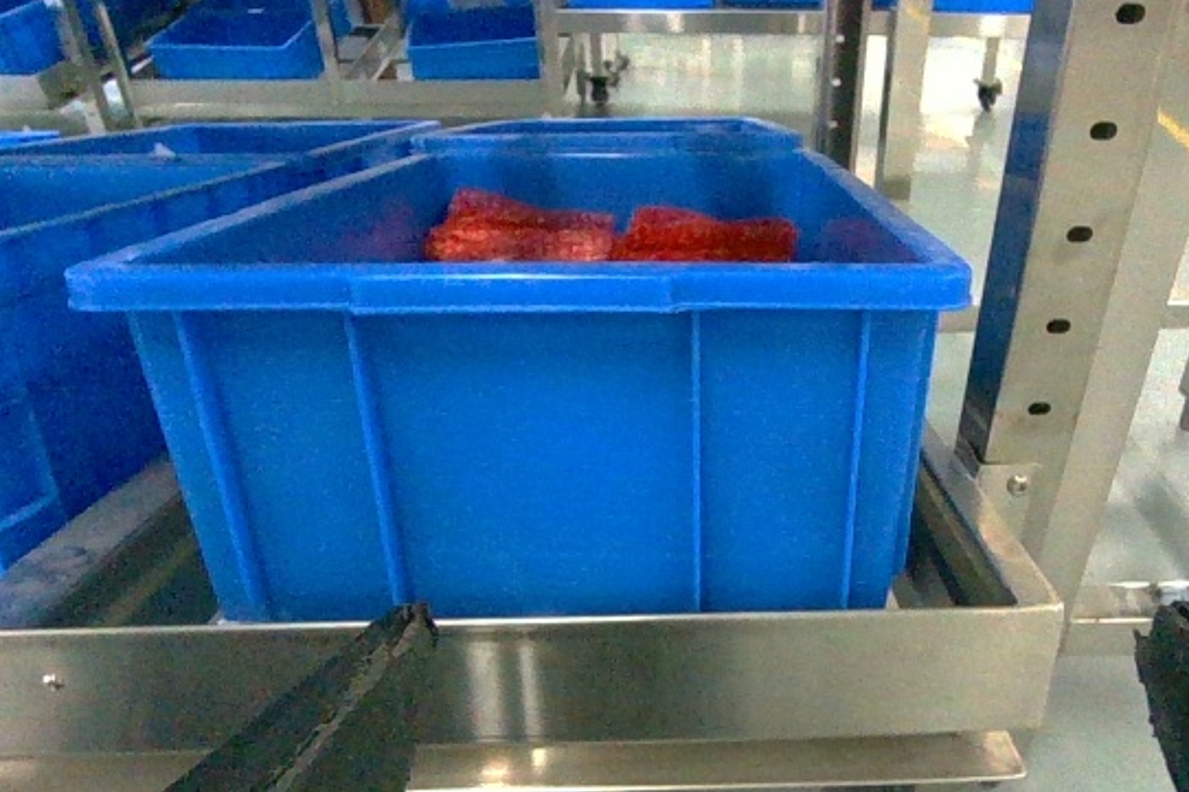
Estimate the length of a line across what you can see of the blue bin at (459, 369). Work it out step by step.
Actual span ≈ 31.6 cm
Endpoints: (148, 376), (928, 360)
Span in pixels = √((928 − 148)² + (376 − 360)²) = 780 px
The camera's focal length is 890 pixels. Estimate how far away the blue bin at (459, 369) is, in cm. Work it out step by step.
Distance = focal length × actual span ÷ span in pixels = 890 × 31.6 ÷ 780 = 36.1 cm
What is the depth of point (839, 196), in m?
0.554
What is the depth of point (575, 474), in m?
0.372
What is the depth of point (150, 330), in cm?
34.5
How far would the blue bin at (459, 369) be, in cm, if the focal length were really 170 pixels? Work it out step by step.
Distance = focal length × actual span ÷ span in pixels = 170 × 31.6 ÷ 780 = 6.9 cm
